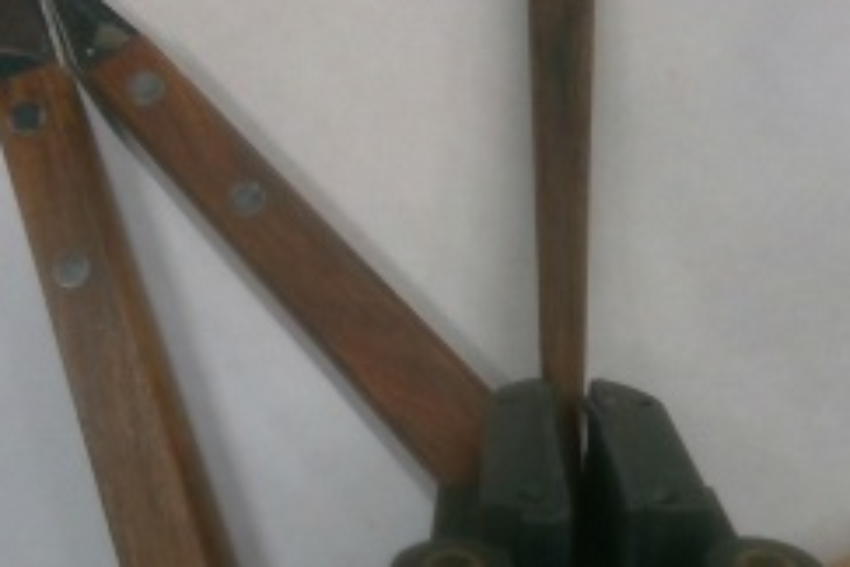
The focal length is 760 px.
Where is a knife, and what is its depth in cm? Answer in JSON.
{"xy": [131, 414], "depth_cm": 11.8}
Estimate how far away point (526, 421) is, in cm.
9.0
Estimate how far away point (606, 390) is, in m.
0.097
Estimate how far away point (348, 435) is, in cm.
12.8
